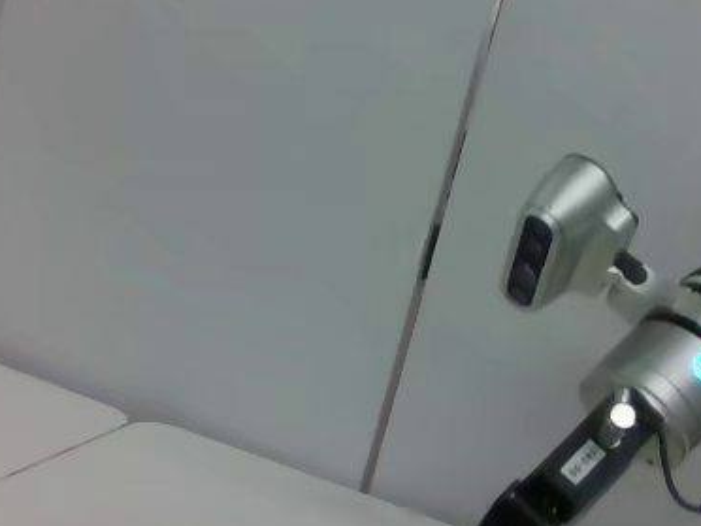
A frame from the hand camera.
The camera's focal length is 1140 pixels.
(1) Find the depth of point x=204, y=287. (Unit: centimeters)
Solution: Maybe 85.0cm.
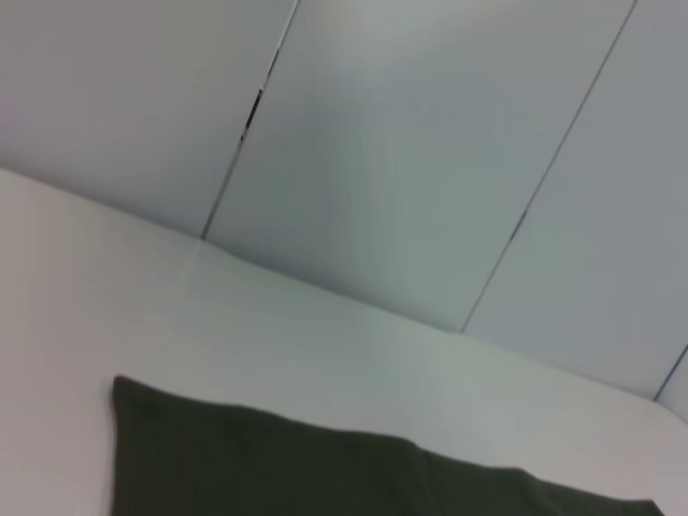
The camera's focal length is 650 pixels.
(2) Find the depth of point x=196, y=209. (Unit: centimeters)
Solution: Maybe 79.1cm.
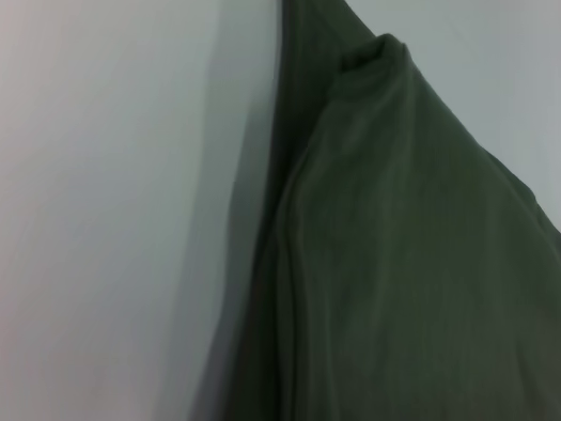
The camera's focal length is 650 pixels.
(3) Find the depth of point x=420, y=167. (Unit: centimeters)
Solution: Maybe 25.6cm.
